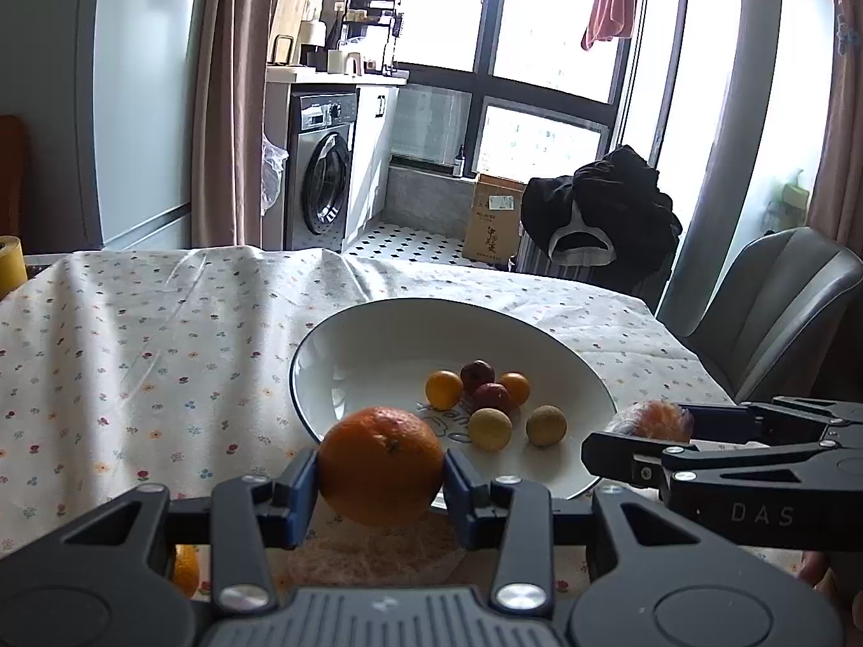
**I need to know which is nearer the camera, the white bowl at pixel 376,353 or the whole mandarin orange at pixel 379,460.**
whole mandarin orange

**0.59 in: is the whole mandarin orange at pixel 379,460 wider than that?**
yes

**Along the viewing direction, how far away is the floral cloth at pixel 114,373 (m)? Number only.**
0.299

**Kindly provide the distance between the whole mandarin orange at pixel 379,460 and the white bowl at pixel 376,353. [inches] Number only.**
8.1

